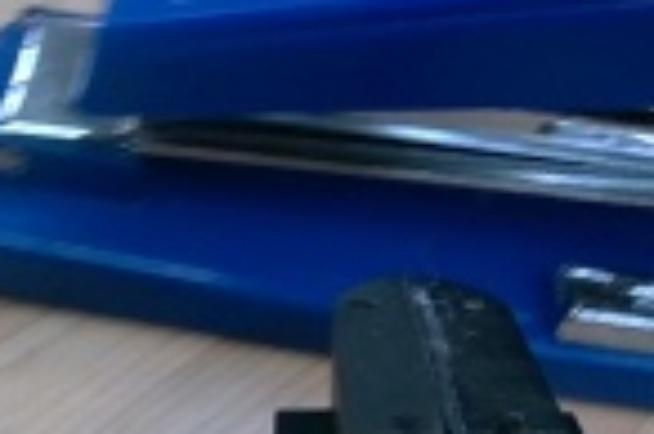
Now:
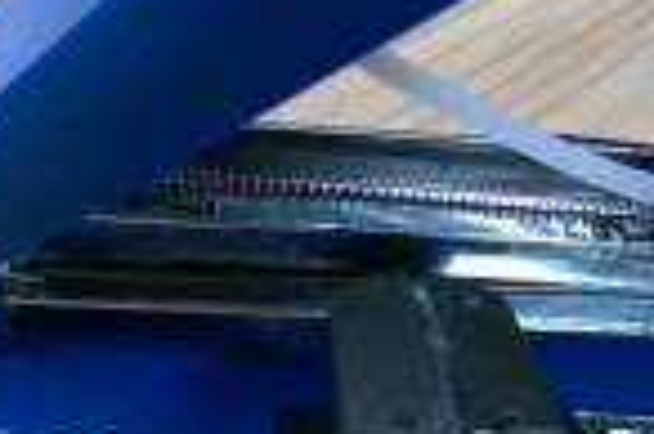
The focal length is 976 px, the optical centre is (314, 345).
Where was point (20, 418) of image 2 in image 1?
[142, 250]
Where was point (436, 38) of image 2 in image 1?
out of view
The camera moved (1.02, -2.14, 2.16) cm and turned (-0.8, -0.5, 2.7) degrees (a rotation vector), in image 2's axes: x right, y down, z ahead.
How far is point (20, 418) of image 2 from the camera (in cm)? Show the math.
Same point in image 1: (142, 250)
Lens distortion: small
Without the rotation = (142, 250) rotated by (0.8, 0.5, -2.7) degrees = (146, 244)
Parallax in y = 244 - 418 = -174 px
Pixels from centre = 244 - 345 = -101 px
Depth = (focal length · move down - pixels from centre · move ahead) / parallax = (976 · (-2.14) - (-101) · 2.16) / (-174) = (-2088.64 - (-218.16)) / (-174) = -1870.48 / (-174) = 10.7 cm
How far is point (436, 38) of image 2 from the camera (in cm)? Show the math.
Same point in image 1: out of view, so can't triangulate
Depth by eye ≈ 17.1 cm
